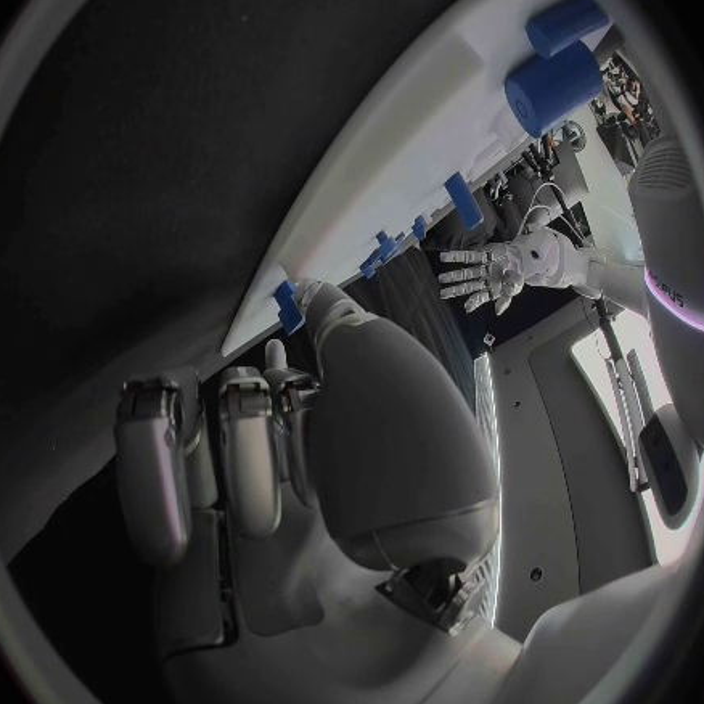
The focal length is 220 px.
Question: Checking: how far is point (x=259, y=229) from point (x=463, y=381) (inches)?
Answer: 97.8

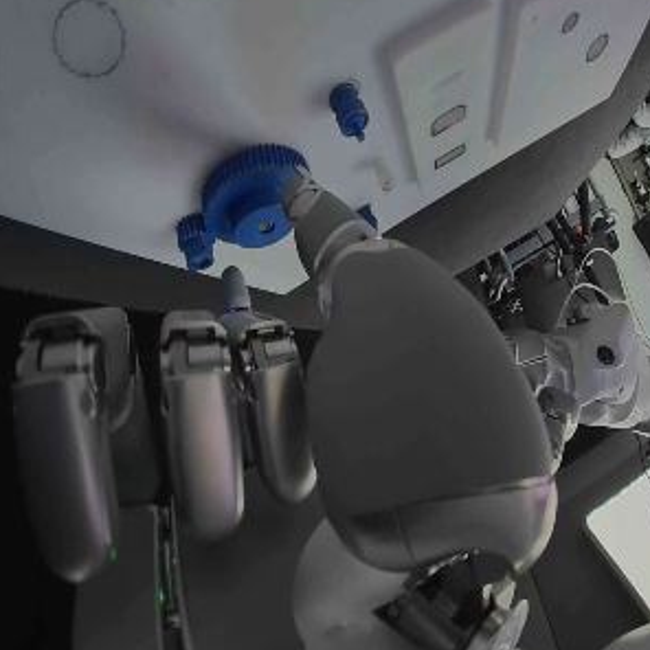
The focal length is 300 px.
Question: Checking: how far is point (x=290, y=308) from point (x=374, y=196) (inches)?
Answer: 7.9

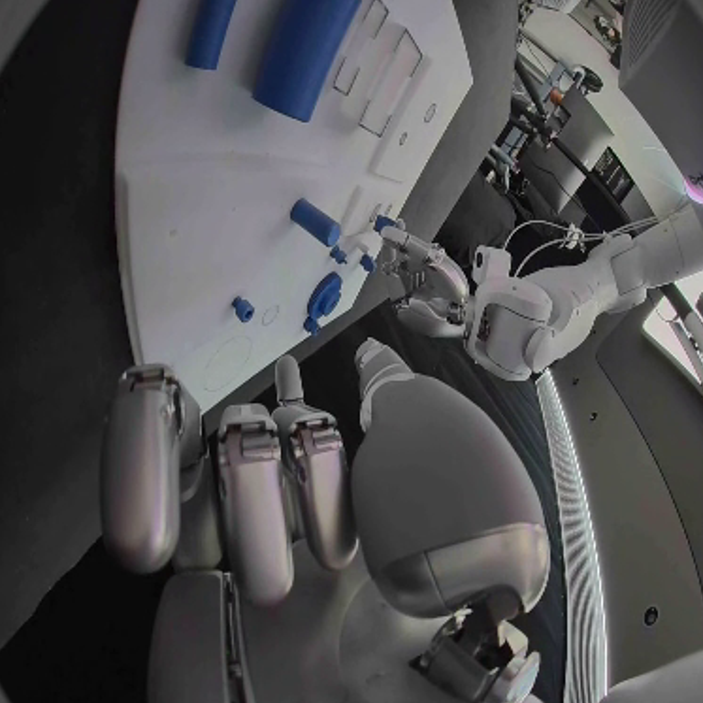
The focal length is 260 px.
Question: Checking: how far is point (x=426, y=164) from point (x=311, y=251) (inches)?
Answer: 10.1

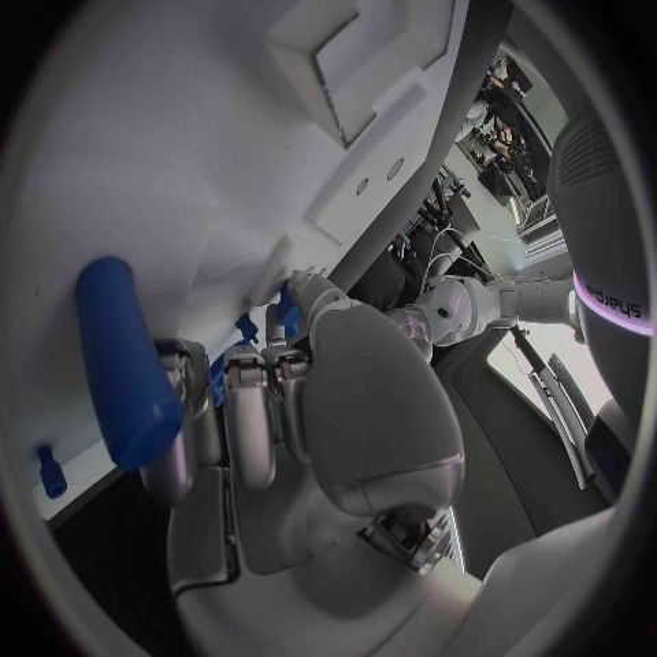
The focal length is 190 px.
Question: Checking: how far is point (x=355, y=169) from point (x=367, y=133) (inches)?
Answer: 0.8

